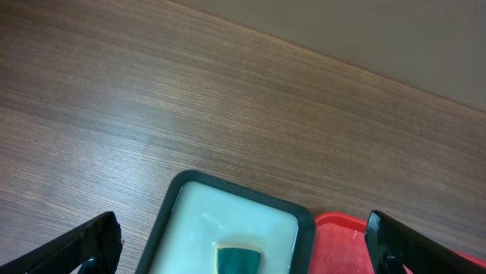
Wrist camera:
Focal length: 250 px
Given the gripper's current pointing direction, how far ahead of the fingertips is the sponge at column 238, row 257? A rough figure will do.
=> Around 0.13 m forward.
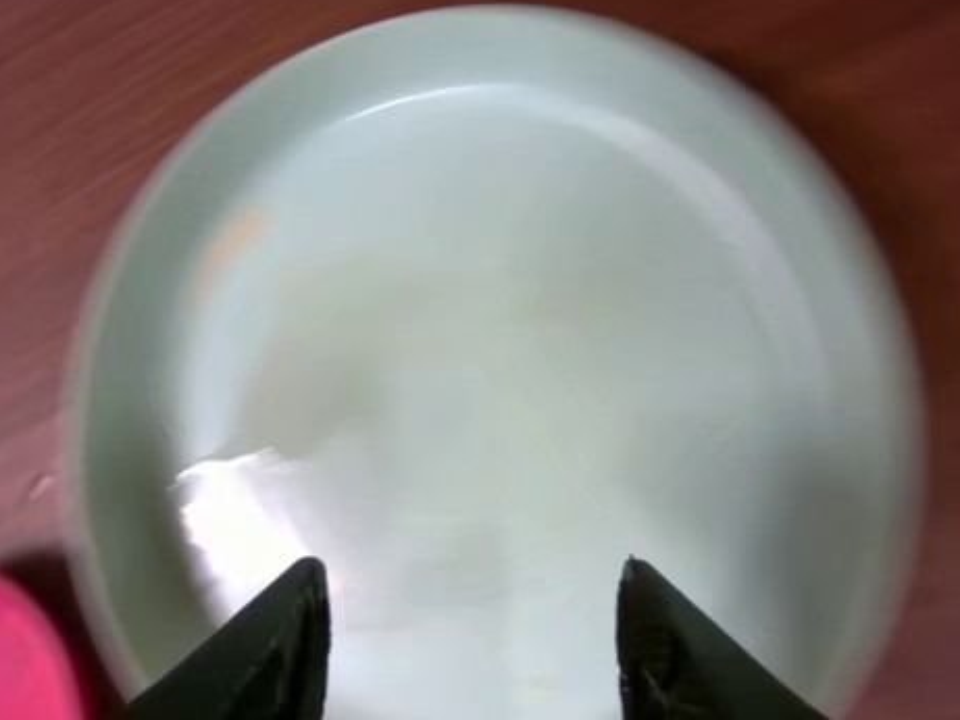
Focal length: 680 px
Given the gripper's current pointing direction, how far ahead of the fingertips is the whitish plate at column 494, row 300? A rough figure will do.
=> Around 0.08 m forward.
